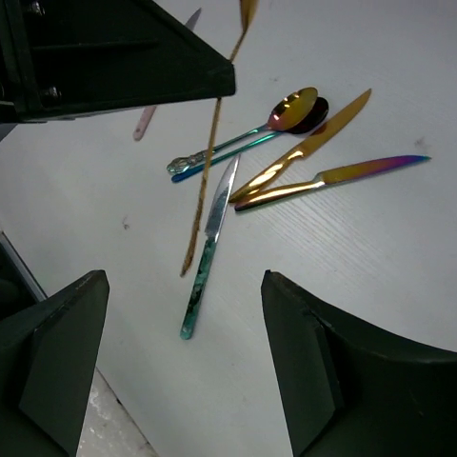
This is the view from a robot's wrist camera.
Query: Which way would a fan aimed from the gold knife at pixel (322, 135) at the green-handled knife at pixel (225, 188) push the air, right or left as seen by the camera?
(1) left (2) right
Result: (1) left
Query: Would it be false to say the green-handled knife at pixel (225, 188) is to the left of the gold knife at pixel (322, 135) from the camera's view?
(1) no (2) yes
Result: (1) no
